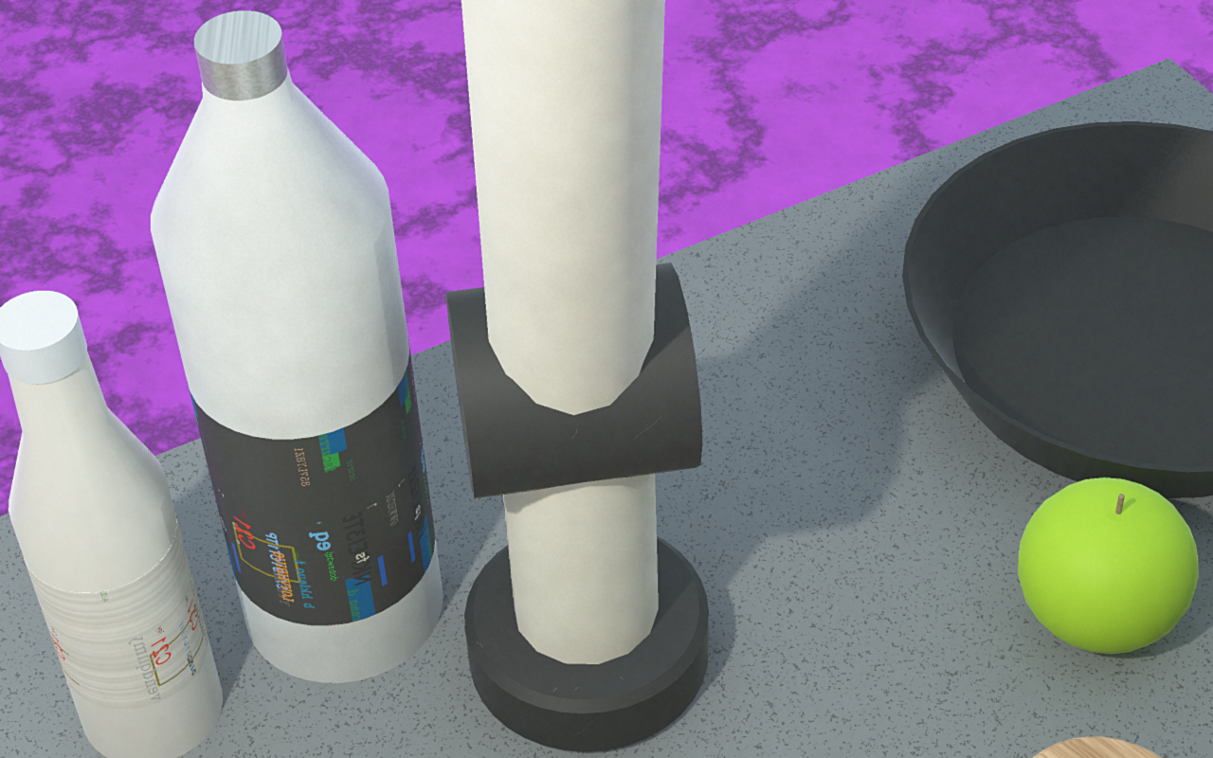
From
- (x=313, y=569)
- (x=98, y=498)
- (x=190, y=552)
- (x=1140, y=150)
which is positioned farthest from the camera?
(x=1140, y=150)

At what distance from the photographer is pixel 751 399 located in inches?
41.60

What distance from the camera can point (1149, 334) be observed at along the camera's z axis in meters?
1.073

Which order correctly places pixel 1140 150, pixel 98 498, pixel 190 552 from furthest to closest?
pixel 1140 150 > pixel 190 552 > pixel 98 498

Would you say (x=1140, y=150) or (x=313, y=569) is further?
(x=1140, y=150)

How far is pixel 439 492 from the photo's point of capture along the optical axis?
1.022 m

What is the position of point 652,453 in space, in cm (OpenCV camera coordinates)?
(1.7, 2.7, 80.7)

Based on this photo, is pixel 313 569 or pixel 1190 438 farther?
pixel 1190 438

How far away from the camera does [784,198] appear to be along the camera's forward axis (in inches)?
100.62

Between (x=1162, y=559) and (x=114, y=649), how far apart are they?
424 mm

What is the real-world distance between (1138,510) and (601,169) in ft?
1.132

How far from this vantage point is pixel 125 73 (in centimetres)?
276.1

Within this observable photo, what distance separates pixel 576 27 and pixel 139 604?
13.55 inches

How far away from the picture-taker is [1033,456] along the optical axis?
39.84 inches

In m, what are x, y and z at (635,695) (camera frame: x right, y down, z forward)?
(0.012, 0.129, 0.897)

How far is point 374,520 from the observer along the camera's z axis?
0.884m

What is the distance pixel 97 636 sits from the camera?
2.813ft

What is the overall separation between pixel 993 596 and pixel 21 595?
43.3 cm

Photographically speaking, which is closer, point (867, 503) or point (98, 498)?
point (98, 498)

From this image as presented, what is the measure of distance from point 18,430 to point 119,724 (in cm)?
149.9

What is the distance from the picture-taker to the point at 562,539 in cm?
85.0

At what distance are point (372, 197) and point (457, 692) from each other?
0.806 feet

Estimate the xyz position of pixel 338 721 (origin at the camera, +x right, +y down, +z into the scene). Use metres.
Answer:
(-0.113, 0.145, 0.933)
